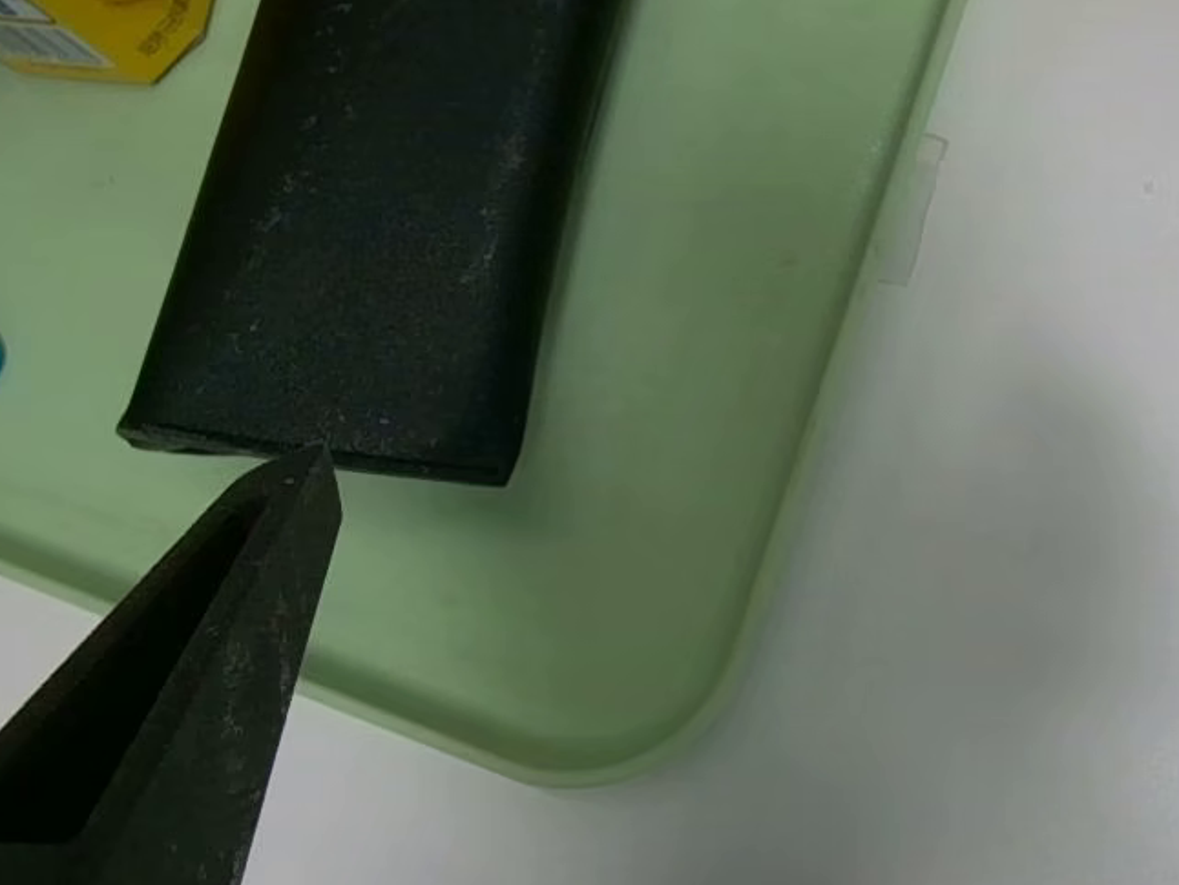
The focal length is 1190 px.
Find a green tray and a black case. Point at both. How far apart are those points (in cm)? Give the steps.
Green tray: at (539, 604), depth ≈ 22.9 cm
Black case: at (369, 258), depth ≈ 20.8 cm
Gap in the image plane ≈ 6.8 cm
Depth gap = 22.9 - 20.8 = 2.1 cm
Distance = sqrt(gap in the image plane^2 + depth gap^2) = sqrt(6.8^2 + 2.1^2) = 7.1 cm
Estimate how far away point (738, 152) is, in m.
0.235
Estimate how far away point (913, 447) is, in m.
0.220
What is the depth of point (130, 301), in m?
0.260
